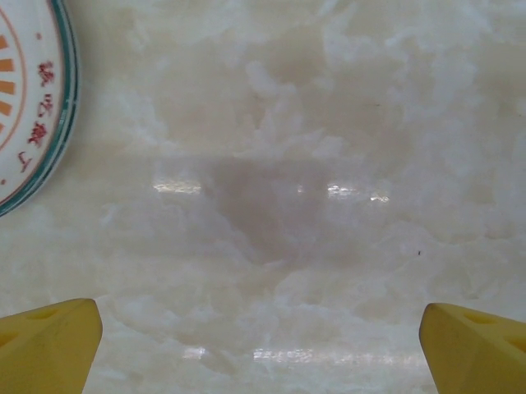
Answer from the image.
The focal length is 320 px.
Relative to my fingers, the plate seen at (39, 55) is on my left.
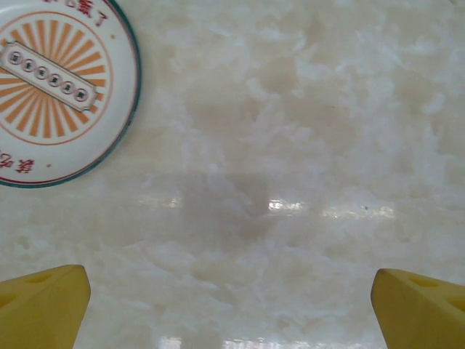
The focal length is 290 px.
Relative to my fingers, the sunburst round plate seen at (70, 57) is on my left.
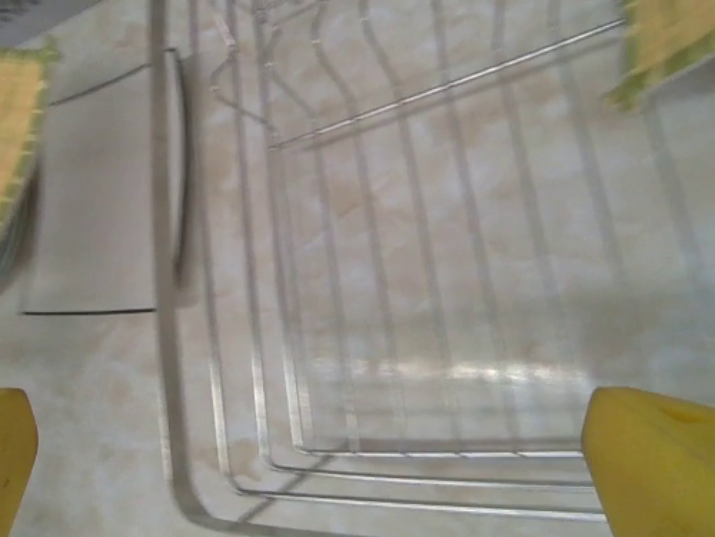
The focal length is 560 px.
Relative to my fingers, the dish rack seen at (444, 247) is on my right.
